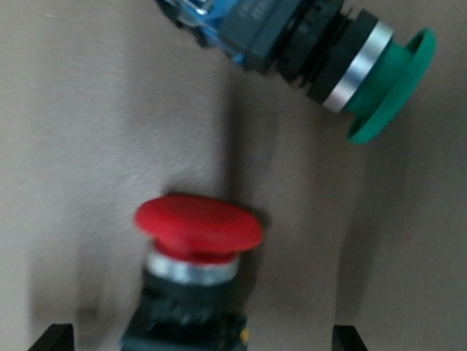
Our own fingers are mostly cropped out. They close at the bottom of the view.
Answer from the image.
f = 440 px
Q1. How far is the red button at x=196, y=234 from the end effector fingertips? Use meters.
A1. roughly 0.063 meters

